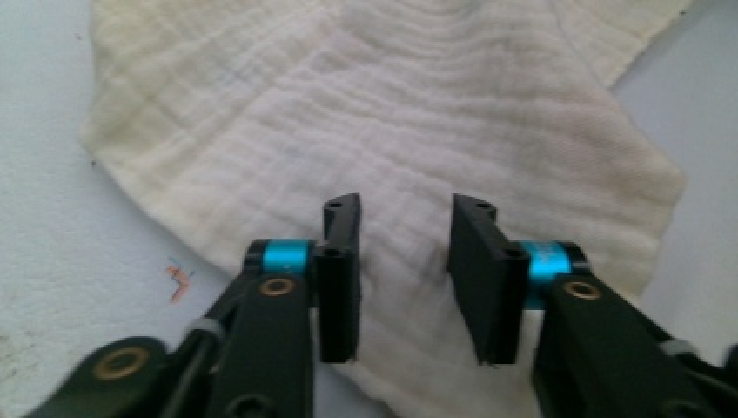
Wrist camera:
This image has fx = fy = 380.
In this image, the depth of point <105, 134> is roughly 0.109 m.
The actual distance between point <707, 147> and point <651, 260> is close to 0.072 m.
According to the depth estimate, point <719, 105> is 0.150 m from the camera.
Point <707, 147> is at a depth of 0.140 m.
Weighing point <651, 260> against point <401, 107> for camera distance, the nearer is point <651, 260>.
